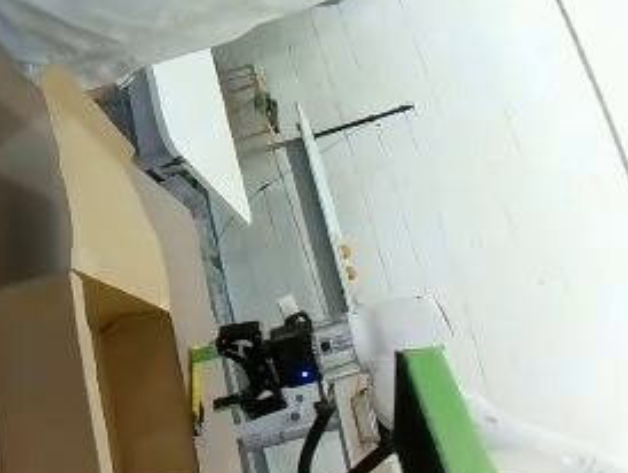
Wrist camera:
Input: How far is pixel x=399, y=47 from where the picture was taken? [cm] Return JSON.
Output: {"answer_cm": 485}
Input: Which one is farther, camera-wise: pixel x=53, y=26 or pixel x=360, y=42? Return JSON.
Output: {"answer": "pixel x=360, y=42"}
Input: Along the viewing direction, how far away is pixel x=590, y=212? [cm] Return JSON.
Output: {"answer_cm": 440}
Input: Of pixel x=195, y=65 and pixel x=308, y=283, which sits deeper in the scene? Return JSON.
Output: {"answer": "pixel x=308, y=283"}
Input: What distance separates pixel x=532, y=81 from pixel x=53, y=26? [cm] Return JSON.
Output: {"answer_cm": 419}
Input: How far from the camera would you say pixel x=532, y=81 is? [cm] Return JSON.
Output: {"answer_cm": 464}
